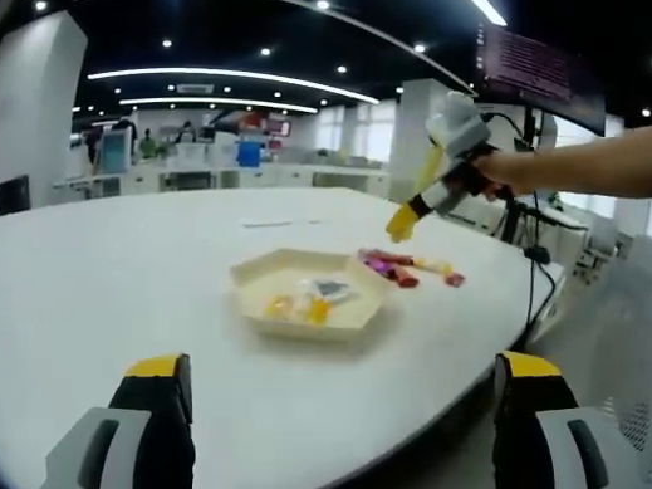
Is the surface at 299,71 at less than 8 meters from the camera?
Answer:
Yes
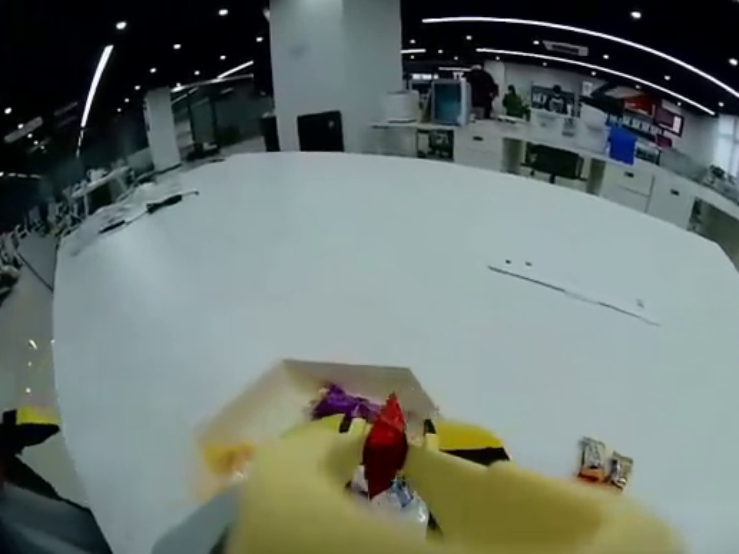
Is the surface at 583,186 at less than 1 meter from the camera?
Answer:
No
